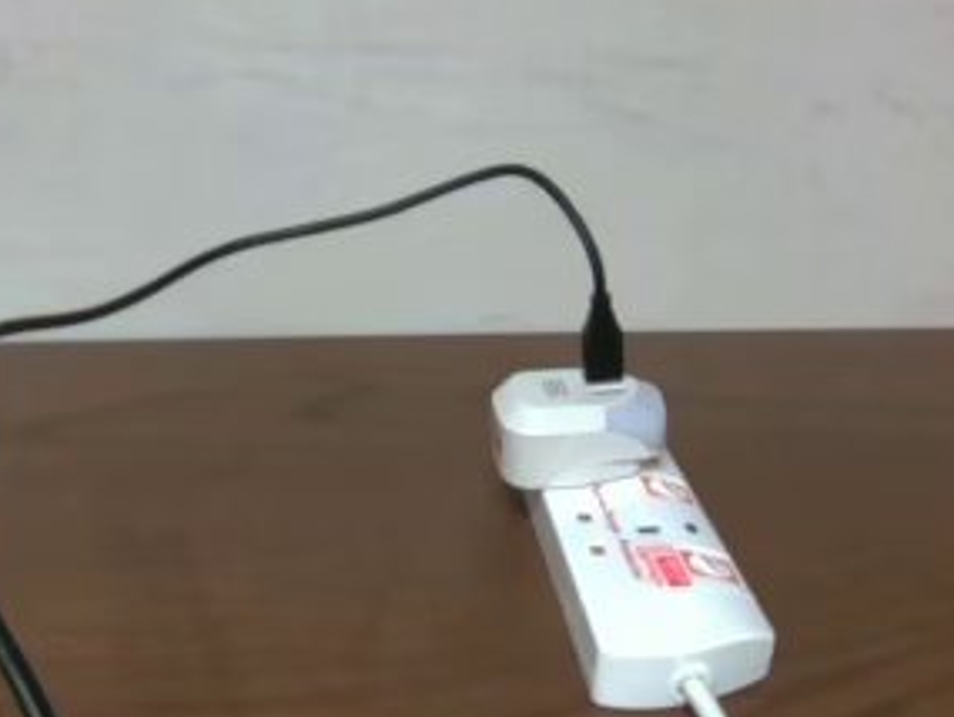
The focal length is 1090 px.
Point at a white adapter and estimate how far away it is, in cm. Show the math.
Position in the image: (664, 614)
Opposite edges: (567, 613), (732, 559)
Apparent size = sqrt((732 - 567)^2 + (613 - 559)^2) = 174 px
Real size: about 6.2 cm
Distance from the camera = focal length * real size / apparent size = 1090 * 6.2 / 174 = 38.8 cm
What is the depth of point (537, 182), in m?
0.594
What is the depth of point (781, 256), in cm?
63.8
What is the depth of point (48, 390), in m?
0.546
